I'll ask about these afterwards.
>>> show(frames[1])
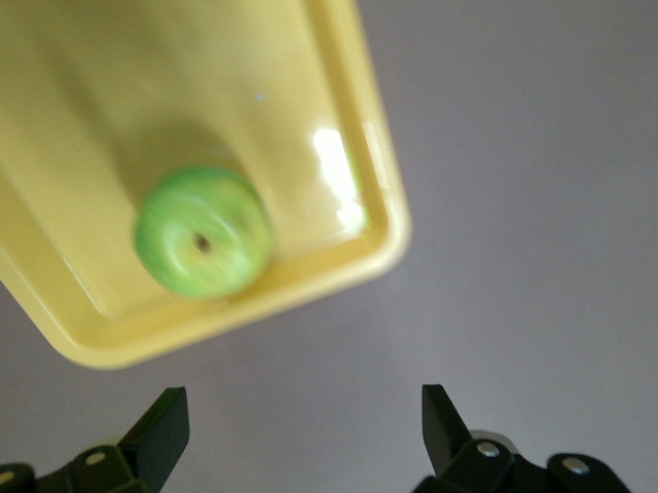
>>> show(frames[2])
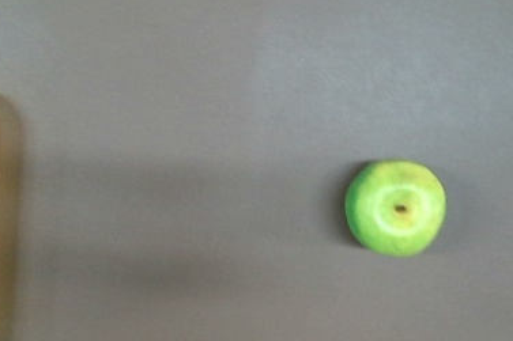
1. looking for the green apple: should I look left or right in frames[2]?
Right
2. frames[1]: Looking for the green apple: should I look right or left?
Left
